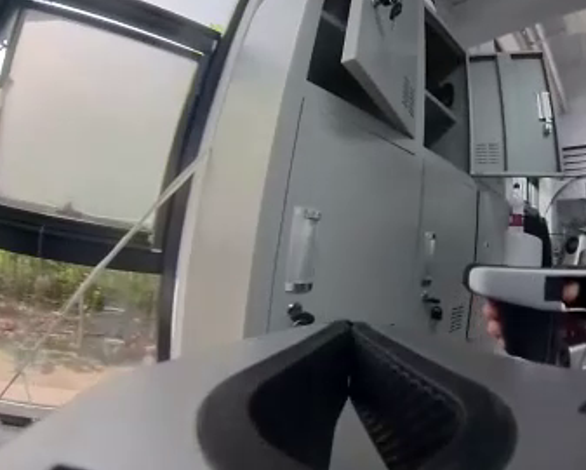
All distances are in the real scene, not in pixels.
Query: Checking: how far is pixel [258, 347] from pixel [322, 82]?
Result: Around 35.7 centimetres, point to point.
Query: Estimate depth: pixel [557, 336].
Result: It's roughly 15.4 centimetres from the lens.
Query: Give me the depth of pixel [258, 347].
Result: The camera is 9.3 centimetres from pixel [258, 347].
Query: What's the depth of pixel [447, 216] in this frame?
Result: Maybe 51.8 centimetres.
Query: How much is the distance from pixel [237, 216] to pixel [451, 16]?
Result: Around 198.7 centimetres, point to point.
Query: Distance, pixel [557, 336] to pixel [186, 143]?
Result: roughly 105.1 centimetres
